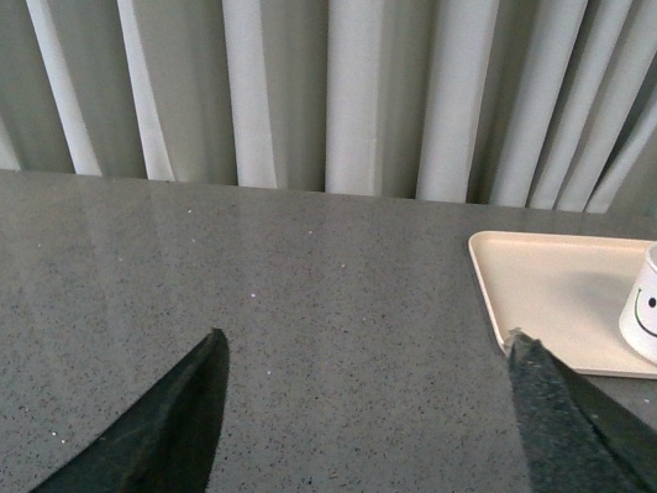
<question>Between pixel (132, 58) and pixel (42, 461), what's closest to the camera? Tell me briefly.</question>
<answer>Going with pixel (42, 461).</answer>
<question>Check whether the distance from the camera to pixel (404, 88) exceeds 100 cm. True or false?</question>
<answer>False.</answer>
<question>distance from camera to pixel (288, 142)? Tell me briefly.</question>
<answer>69.0 cm.</answer>
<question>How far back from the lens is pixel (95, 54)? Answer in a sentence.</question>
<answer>The camera is 64.6 cm from pixel (95, 54).</answer>
